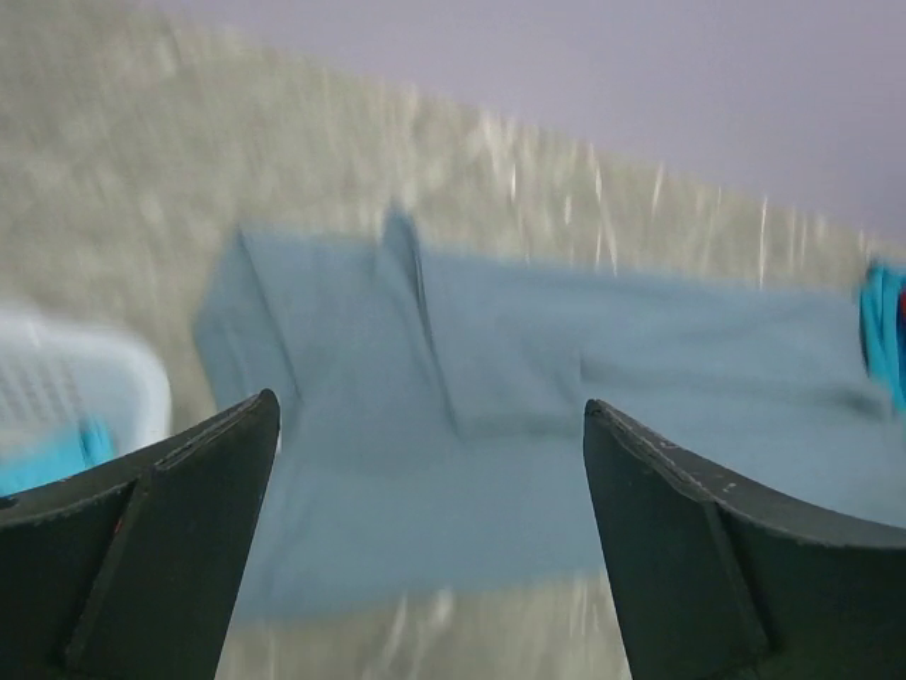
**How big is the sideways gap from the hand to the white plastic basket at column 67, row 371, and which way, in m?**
left: 0.185

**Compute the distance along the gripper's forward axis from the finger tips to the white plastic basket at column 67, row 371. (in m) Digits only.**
0.078

